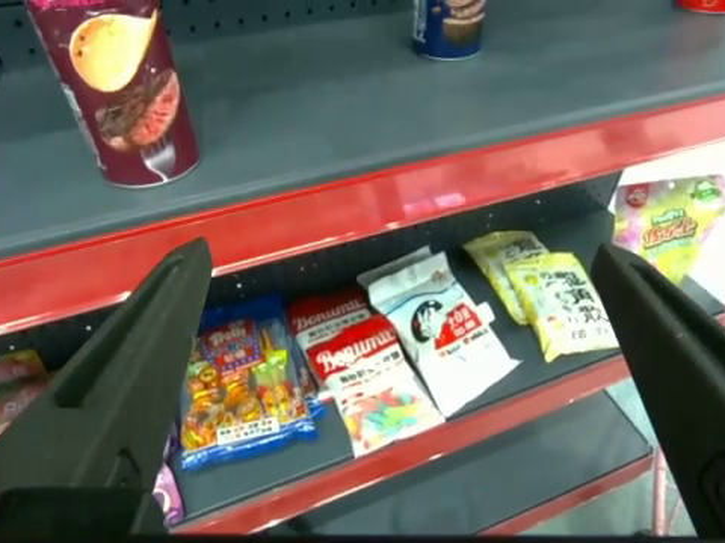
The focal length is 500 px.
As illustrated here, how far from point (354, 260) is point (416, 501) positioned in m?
0.514

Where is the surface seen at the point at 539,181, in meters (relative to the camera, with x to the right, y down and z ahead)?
(0.131, -0.066, 0.360)

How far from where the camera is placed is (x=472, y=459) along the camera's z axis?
39.93 inches

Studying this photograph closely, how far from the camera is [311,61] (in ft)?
1.512

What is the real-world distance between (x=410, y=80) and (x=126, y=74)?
23.5 cm

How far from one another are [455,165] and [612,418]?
0.974 m

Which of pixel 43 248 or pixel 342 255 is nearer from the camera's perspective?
pixel 43 248

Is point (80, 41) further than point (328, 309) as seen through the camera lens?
No

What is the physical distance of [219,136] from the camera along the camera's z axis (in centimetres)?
35.9

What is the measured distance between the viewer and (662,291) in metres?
0.107

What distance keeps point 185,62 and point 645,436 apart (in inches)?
44.46

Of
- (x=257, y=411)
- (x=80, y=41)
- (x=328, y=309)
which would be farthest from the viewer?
(x=328, y=309)

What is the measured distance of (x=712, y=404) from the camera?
0.083m

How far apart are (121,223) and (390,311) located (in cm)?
46.6

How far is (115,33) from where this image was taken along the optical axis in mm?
253

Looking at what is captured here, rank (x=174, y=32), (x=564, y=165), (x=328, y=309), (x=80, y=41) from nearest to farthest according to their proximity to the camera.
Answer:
(x=80, y=41) < (x=564, y=165) < (x=174, y=32) < (x=328, y=309)

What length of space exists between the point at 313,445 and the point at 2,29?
1.769 feet

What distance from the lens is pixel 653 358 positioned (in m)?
0.102

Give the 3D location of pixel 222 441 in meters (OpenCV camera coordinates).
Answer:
(-0.169, 0.207, 0.593)

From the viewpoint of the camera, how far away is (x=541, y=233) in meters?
0.899

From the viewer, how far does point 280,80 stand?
0.431 m

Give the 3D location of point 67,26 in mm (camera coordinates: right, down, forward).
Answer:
(-152, -126, 255)
